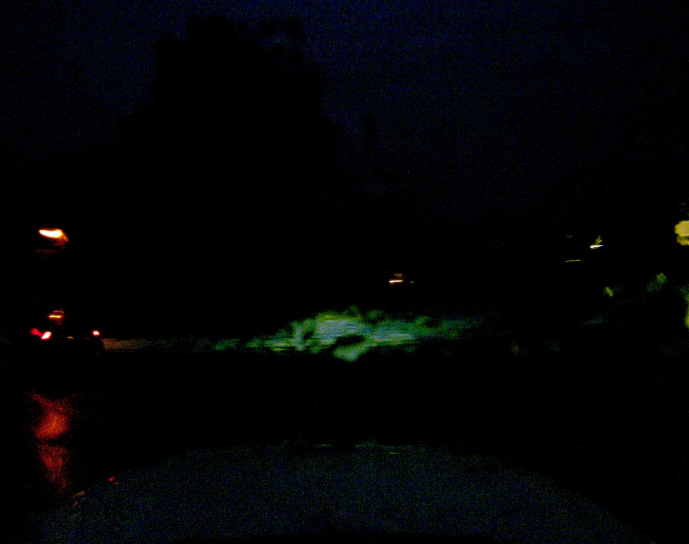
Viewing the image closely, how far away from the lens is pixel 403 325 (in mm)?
14216

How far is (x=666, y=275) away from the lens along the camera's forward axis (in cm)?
4951

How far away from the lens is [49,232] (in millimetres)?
21789

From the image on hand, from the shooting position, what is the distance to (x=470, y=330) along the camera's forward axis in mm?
13332

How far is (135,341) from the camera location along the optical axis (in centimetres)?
1727

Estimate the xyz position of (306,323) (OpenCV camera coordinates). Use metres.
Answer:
(-1.60, 2.06, 16.12)

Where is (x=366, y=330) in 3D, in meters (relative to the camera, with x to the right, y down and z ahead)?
(0.72, 2.03, 14.18)

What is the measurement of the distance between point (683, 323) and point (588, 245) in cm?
2660

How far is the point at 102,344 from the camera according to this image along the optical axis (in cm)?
1029

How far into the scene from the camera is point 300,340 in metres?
12.6

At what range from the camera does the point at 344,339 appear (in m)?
12.2

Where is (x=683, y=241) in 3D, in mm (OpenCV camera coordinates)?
(40890, -3545, 52148)

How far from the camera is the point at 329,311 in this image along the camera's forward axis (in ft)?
53.8

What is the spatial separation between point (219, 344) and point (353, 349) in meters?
4.91
